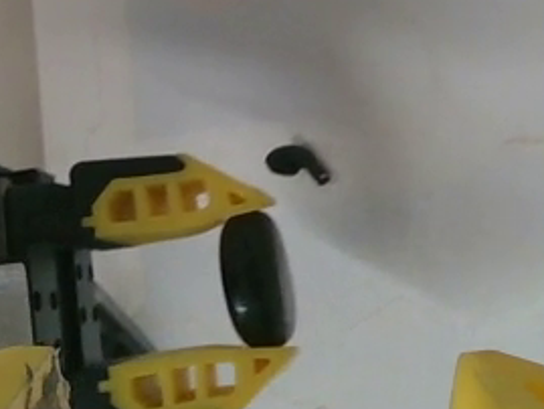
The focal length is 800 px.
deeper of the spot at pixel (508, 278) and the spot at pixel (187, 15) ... spot at pixel (187, 15)
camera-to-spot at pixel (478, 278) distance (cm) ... 27.7
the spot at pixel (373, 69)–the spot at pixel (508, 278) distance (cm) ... 9.4
